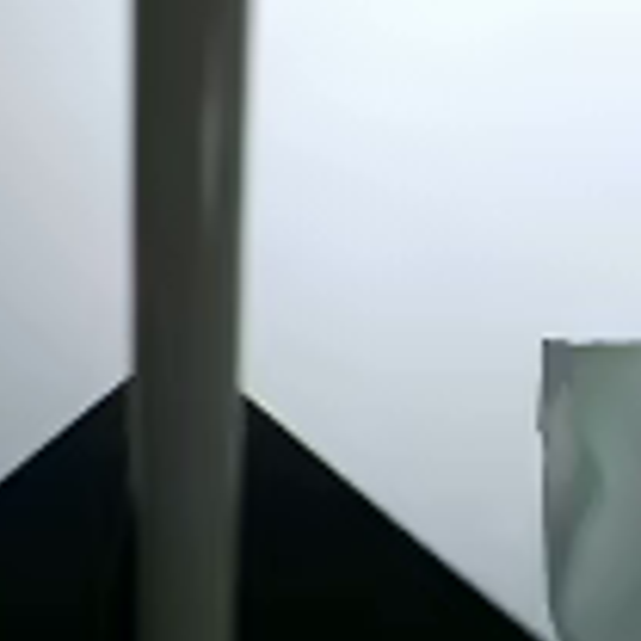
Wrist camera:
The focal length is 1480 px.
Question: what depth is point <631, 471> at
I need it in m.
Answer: Point <631, 471> sits about 0.223 metres away.

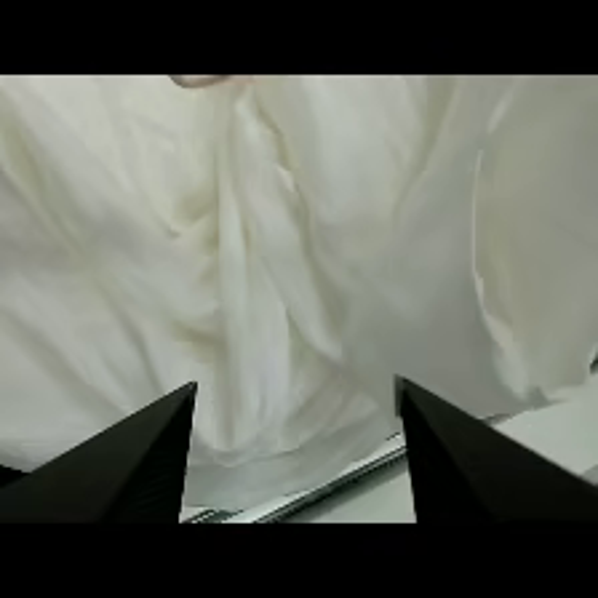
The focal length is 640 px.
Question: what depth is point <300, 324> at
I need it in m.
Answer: Point <300, 324> sits about 0.301 metres away.

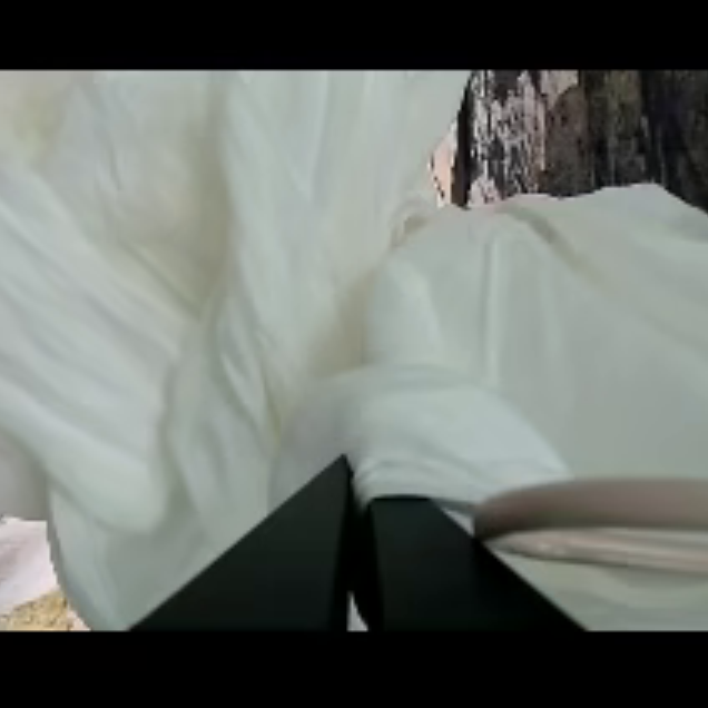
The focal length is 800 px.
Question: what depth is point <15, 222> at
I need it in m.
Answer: Point <15, 222> sits about 0.293 metres away.

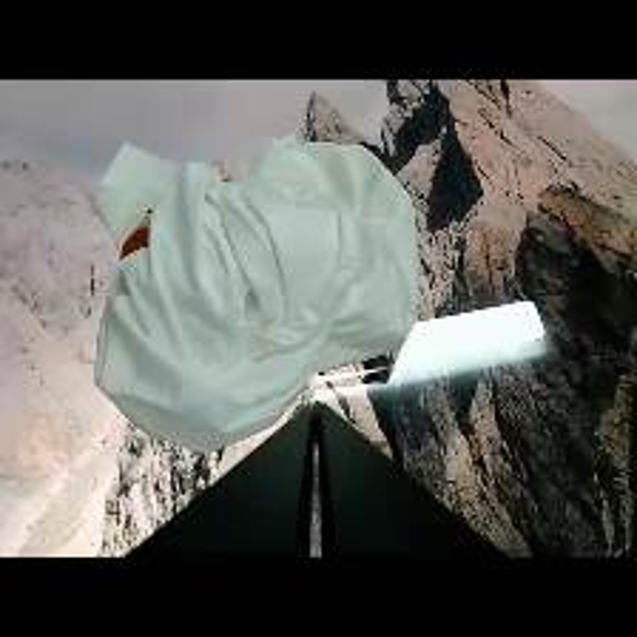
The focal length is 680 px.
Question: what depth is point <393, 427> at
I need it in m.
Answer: Point <393, 427> sits about 0.619 metres away.

